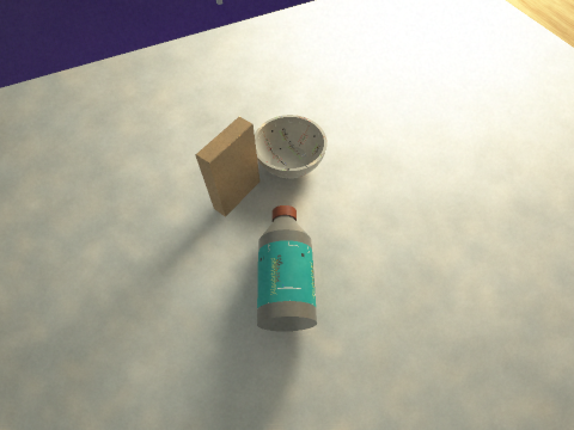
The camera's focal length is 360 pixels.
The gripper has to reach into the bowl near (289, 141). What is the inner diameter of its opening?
around 9 centimeters
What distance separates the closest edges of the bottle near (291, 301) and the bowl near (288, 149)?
around 5 centimeters
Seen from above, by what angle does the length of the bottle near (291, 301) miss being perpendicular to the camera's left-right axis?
around 1 degree
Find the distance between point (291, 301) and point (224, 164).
around 17 centimeters
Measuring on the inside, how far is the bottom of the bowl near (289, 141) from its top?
around 4 centimeters
